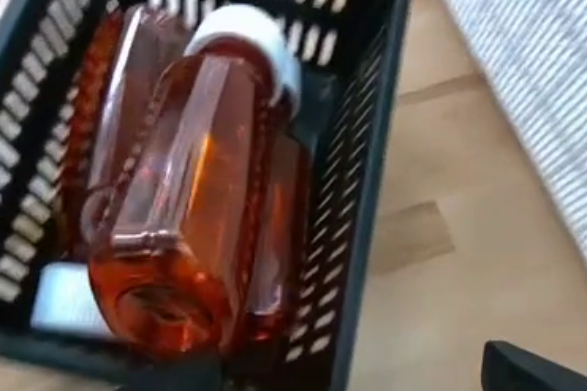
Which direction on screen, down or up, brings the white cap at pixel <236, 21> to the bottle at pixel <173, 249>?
Down
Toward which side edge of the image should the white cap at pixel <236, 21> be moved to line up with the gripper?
Right
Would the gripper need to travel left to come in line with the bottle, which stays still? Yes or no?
Yes
